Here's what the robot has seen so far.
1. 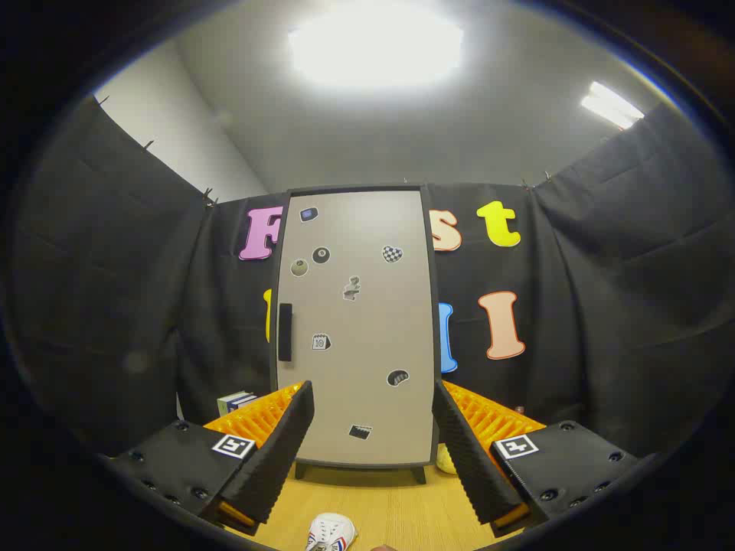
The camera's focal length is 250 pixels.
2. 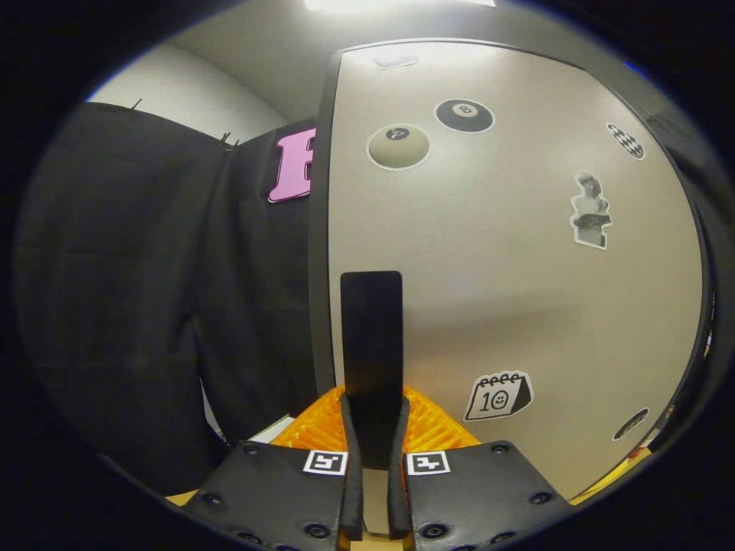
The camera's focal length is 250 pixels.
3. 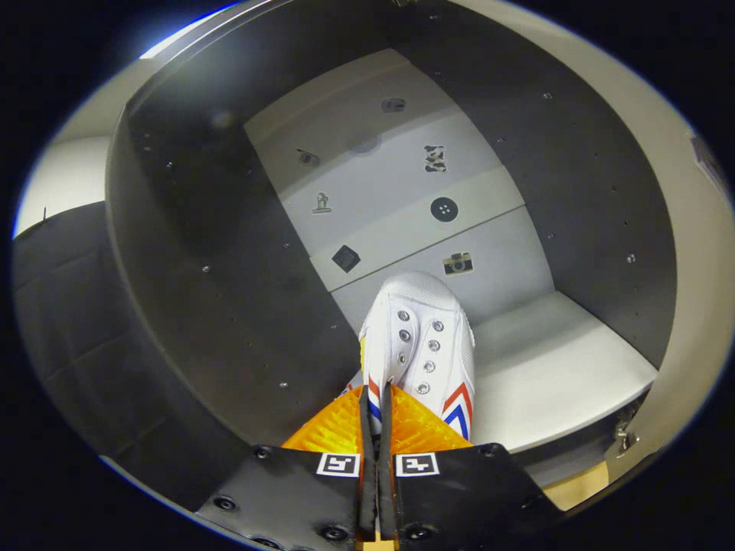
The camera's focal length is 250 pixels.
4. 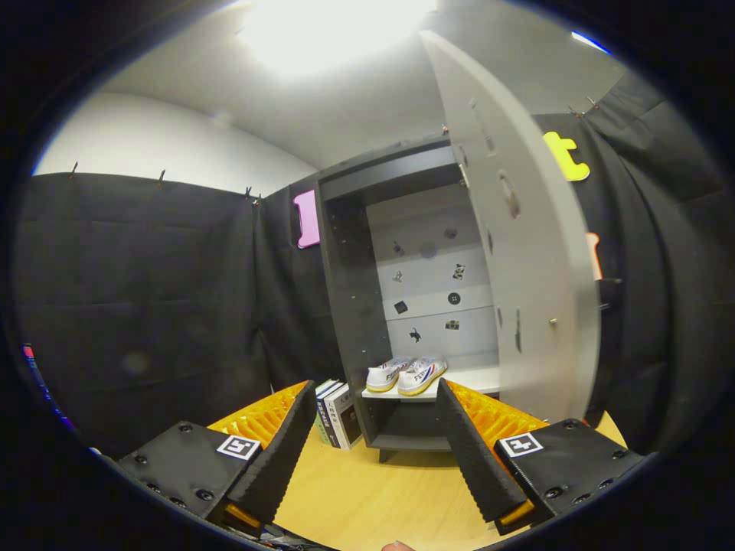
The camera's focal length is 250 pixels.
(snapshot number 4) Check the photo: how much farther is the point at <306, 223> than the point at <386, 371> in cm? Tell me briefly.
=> 53.9 cm, approximately.
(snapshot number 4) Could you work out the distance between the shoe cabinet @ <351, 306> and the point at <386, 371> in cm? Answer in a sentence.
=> My estimate is 19.8 cm.
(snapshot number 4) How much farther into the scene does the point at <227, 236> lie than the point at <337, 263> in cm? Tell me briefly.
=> 49.9 cm.
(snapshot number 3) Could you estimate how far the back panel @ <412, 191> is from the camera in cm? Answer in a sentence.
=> The camera is 33.8 cm from the back panel @ <412, 191>.
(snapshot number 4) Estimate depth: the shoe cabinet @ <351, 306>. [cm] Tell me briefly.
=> Maybe 60.8 cm.
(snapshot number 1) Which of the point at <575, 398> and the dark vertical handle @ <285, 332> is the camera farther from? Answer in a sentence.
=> It would be the point at <575, 398>.
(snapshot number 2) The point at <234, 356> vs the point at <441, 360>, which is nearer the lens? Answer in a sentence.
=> The point at <441, 360> sits closer.
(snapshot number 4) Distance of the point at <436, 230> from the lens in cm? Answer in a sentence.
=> I'd estimate 76.3 cm.
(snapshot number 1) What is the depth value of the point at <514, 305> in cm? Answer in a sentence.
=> Its depth is about 87.8 cm.
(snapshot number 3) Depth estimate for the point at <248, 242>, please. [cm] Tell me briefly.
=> 28.7 cm.
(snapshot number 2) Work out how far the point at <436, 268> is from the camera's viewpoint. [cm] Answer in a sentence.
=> Its depth is about 13.8 cm.
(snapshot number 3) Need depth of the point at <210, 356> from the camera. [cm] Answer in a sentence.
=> Its depth is about 17.2 cm.
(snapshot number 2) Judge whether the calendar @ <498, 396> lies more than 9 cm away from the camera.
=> yes
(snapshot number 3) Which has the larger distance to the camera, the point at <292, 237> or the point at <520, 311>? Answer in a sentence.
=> That would be the point at <292, 237>.
